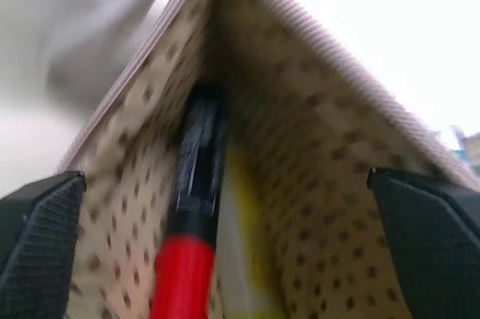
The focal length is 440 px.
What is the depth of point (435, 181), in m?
0.081
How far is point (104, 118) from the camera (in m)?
0.117
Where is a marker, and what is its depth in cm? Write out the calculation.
Location: (187, 252)
Edge pixels: (167, 221), (216, 226)
Size in pixels = sqrt((216 - 167)^2 + (226 - 221)^2) = 49 px
Actual size: about 1.8 cm
Depth = focal length * actual size / size in pixels = 440 * 1.8 / 49 = 16.2 cm
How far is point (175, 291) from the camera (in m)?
0.141
